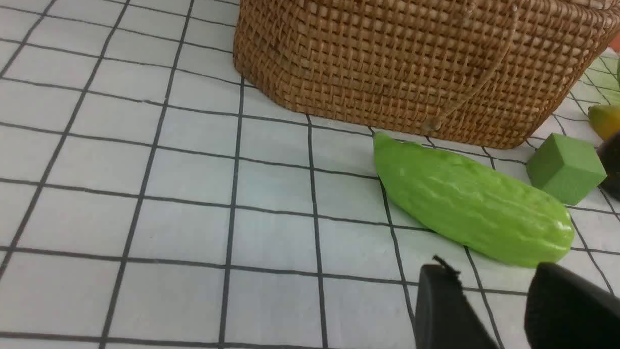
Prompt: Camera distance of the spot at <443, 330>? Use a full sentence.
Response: The spot at <443, 330> lies at roughly 0.087 m from the camera.

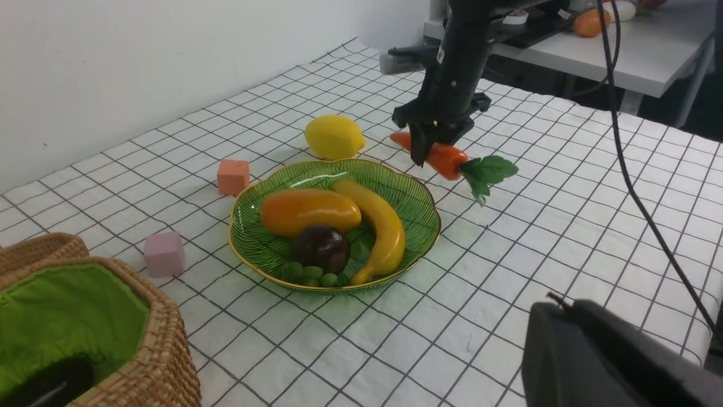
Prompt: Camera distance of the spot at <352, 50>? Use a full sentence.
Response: The spot at <352, 50> lies at roughly 1.189 m from the camera.

